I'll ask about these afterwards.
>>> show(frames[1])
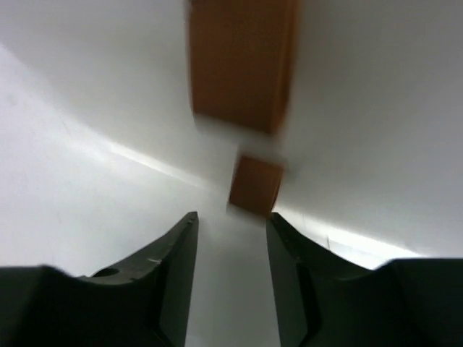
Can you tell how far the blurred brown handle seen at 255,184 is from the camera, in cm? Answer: 13.9
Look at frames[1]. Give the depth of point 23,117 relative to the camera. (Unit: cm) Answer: 22.4
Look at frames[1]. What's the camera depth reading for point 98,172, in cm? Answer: 19.4
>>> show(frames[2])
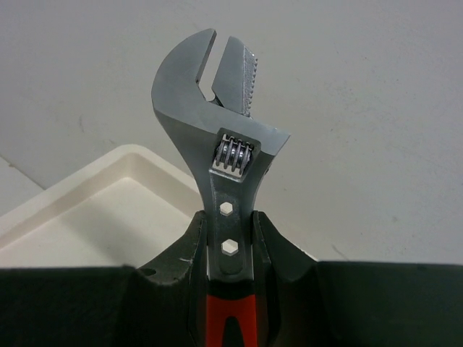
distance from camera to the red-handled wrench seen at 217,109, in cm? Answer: 11.7
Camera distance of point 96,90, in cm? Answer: 40.0
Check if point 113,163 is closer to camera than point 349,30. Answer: nope
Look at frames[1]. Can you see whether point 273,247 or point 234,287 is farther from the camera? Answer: point 234,287
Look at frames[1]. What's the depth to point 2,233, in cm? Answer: 18.6
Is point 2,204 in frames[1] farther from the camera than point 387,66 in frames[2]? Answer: nope
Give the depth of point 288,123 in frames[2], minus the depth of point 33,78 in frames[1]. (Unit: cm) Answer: 6.4
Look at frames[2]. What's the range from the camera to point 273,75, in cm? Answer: 28.7
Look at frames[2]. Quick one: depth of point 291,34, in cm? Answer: 26.5
